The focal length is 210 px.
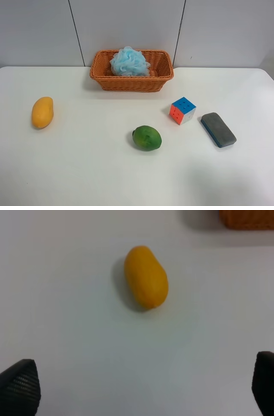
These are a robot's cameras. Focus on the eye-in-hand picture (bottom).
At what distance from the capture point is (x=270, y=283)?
460 mm

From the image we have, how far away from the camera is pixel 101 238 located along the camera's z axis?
525 millimetres

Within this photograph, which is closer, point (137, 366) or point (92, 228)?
point (137, 366)

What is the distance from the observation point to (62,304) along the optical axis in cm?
40.4

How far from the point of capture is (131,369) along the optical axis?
1.101 ft

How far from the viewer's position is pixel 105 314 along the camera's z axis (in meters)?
0.398

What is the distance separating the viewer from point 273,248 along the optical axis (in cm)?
52.6

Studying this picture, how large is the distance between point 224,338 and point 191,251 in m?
0.232

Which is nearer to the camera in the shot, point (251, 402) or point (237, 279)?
point (251, 402)

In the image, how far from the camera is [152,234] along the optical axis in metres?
0.544

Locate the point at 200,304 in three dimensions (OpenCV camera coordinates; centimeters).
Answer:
(12.5, -0.2, 42.4)

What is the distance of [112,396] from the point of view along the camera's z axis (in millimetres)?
306

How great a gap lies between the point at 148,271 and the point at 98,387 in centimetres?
20.8

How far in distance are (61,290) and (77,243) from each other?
142mm

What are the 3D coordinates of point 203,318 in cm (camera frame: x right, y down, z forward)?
(12.6, 2.4, 40.4)

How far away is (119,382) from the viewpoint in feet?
1.053

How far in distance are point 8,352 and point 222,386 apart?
332mm

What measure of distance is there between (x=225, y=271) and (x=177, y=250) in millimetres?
121

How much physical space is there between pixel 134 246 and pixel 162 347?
0.266 meters

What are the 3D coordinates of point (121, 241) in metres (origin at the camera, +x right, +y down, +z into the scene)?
(-0.038, -0.155, 0.523)

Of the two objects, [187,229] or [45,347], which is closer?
[45,347]
